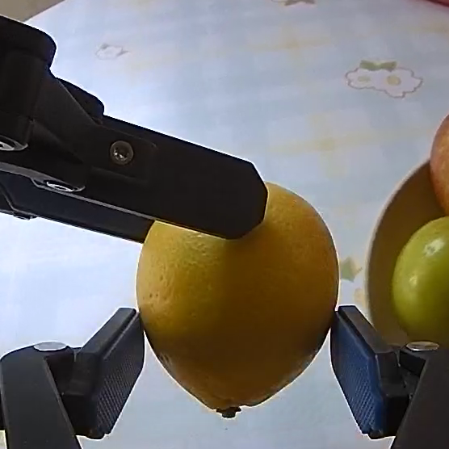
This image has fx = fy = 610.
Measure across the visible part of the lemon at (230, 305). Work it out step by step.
Real size ≈ 4.5 cm
Opposite edges: (146, 334), (338, 269)
Apparent size = √((338 − 146)² + (334 − 269)²) = 203 px
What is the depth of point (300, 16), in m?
0.429
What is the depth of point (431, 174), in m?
0.240
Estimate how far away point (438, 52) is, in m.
0.374
